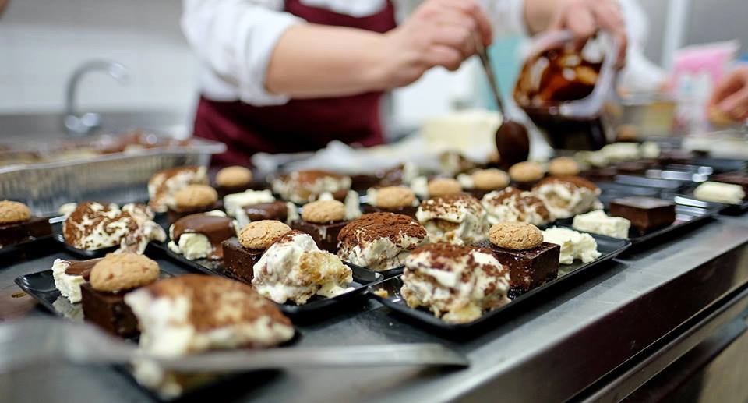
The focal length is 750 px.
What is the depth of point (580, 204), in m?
0.565
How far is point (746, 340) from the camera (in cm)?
50.3
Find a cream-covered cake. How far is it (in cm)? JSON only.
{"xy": [454, 281], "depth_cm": 35.3}
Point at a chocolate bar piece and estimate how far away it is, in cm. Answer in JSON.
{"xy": [527, 265], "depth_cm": 39.3}
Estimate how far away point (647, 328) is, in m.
0.397
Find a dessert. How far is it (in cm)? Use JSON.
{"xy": [201, 323], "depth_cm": 29.9}
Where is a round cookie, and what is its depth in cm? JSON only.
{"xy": [123, 272], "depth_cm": 35.4}
